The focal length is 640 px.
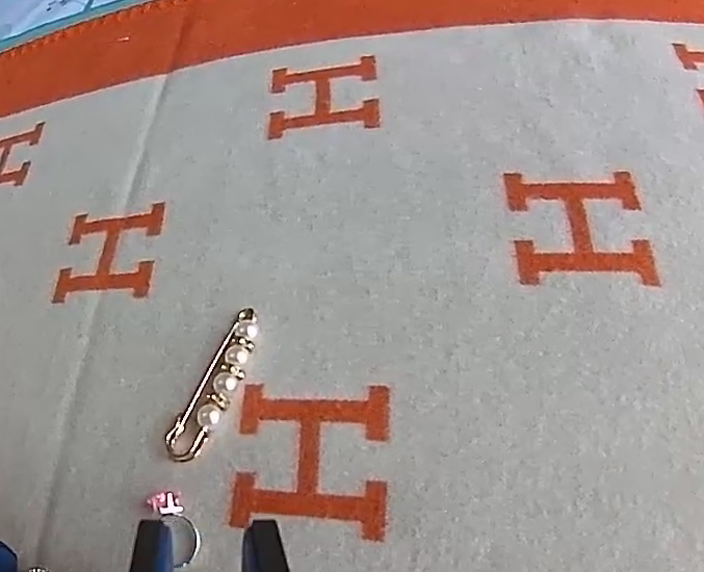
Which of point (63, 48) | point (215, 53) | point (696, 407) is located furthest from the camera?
point (63, 48)

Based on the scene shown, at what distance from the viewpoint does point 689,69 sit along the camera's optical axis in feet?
0.727

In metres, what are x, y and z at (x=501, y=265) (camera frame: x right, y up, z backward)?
(0.047, 0.007, -0.195)

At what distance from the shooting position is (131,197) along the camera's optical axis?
250 millimetres

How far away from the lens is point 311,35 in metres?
0.278

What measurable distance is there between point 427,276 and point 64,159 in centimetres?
18.5

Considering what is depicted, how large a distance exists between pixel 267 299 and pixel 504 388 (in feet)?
0.268

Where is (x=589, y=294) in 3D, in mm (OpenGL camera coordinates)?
(72, -1, -183)

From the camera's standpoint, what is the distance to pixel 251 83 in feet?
0.884

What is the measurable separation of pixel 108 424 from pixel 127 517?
34 mm

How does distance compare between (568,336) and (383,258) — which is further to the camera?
(383,258)

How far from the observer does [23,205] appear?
268mm

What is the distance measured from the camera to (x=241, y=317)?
20.3cm

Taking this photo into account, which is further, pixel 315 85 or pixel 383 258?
pixel 315 85

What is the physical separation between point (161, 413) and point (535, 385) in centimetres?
11.5

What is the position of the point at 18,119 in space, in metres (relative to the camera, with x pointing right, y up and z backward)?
(-0.178, 0.099, -0.310)

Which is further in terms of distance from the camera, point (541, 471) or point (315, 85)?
point (315, 85)

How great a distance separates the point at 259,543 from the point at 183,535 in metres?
0.076

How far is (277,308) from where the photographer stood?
0.204 m

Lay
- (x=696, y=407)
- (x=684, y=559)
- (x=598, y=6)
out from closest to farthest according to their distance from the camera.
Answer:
(x=684, y=559)
(x=696, y=407)
(x=598, y=6)

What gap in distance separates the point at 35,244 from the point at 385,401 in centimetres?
17.0

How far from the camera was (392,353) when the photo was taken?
18.7cm

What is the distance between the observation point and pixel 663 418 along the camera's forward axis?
6.27 inches
